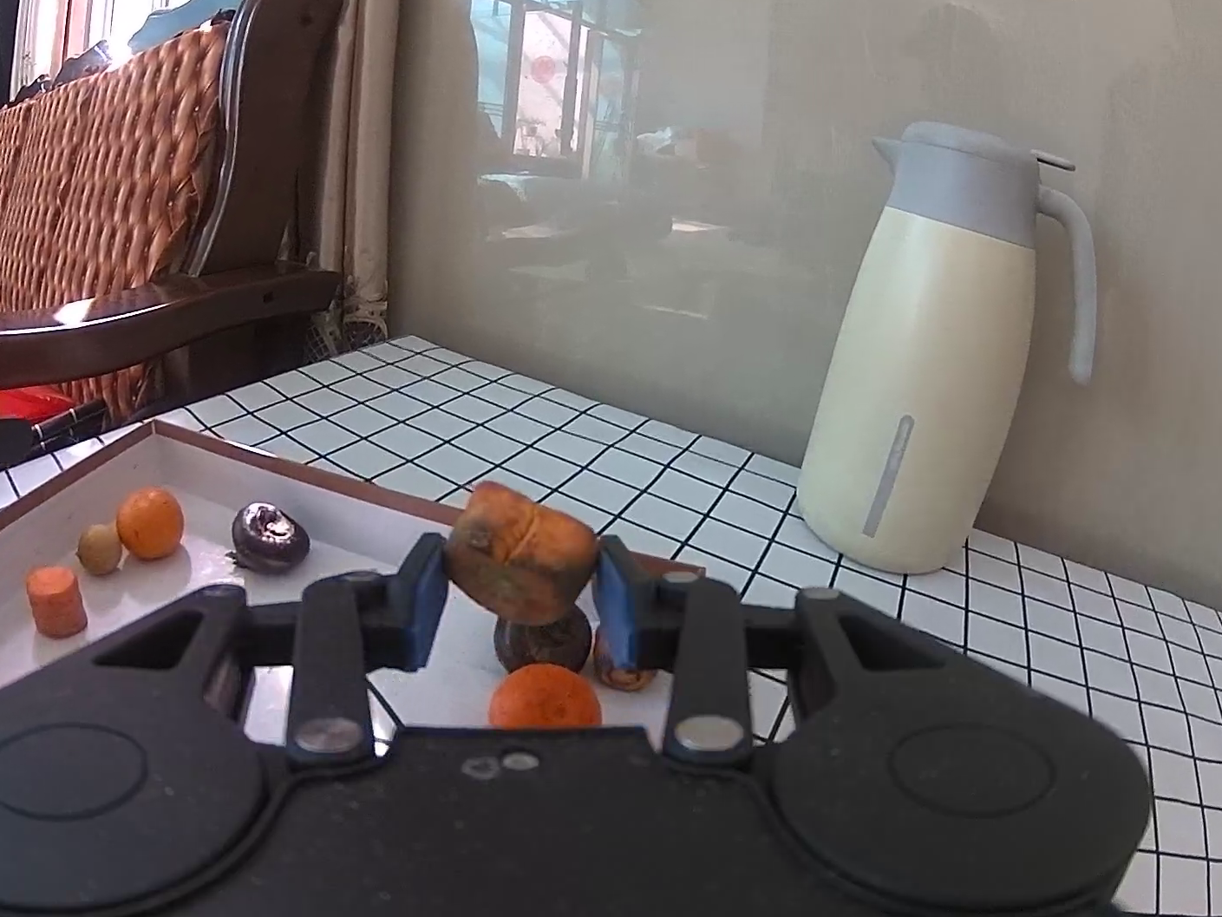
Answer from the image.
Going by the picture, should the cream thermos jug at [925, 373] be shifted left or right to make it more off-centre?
right
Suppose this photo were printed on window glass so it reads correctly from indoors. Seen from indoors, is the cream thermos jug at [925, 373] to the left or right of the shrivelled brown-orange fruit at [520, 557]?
right
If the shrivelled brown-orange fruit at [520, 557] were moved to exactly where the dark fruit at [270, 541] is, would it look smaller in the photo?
yes
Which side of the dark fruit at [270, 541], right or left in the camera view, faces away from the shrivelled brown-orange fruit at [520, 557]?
left
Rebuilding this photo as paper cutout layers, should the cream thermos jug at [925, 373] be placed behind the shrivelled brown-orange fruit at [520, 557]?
yes
